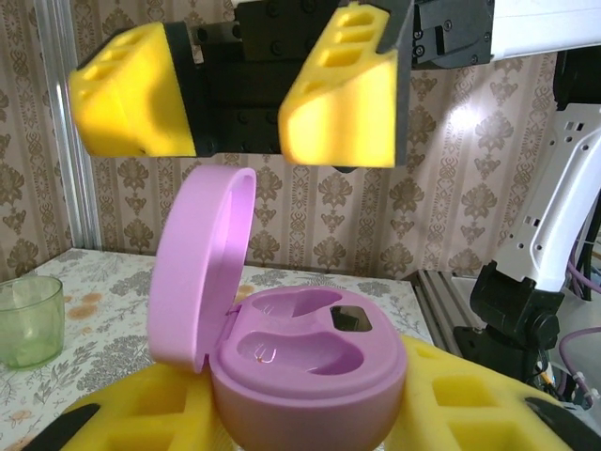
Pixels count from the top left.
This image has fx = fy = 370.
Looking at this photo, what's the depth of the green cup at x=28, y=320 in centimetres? 41.0 centimetres
